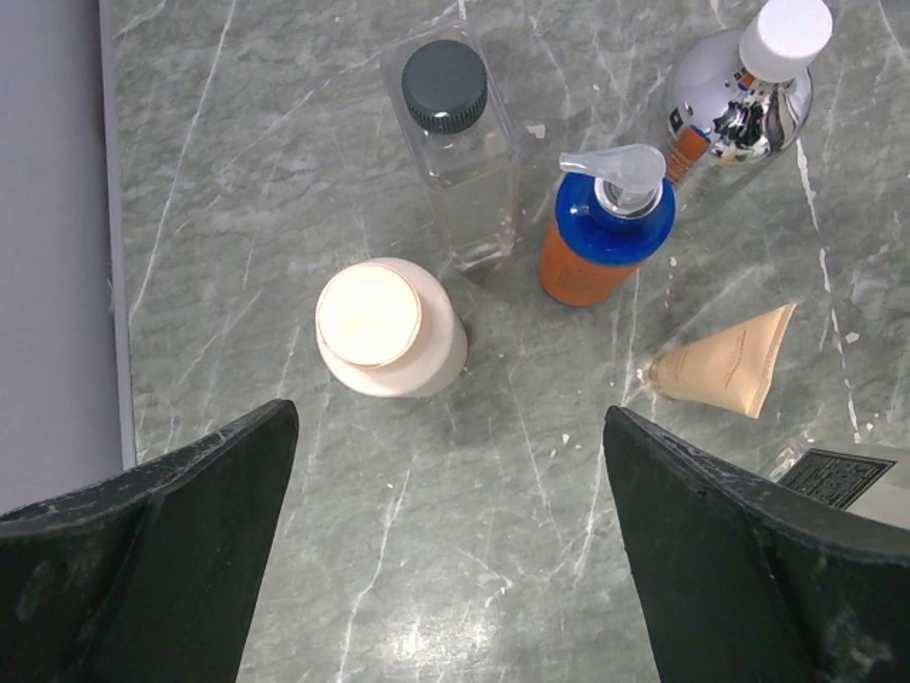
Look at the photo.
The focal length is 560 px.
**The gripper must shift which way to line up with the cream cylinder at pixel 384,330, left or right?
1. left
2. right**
1

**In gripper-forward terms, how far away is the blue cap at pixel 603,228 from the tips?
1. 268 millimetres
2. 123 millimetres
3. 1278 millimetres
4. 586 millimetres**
2

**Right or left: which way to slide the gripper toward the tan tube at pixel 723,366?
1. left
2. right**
2

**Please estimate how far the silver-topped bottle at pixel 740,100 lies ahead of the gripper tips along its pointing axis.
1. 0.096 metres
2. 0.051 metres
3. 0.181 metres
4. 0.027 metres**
3

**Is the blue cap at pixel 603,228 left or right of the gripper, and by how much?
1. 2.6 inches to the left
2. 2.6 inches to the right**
2

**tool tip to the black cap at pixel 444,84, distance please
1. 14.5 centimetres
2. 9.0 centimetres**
1

